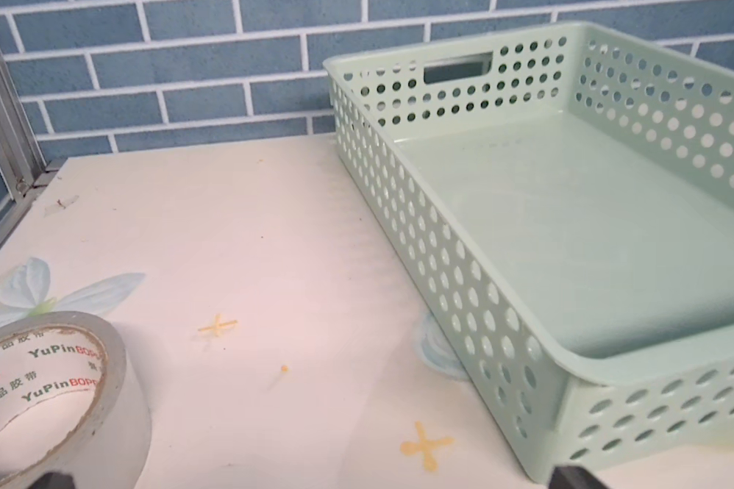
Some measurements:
Of the tape roll at (4, 412) and the mint perforated tray at (462, 259), the fingertips are closer to the mint perforated tray.
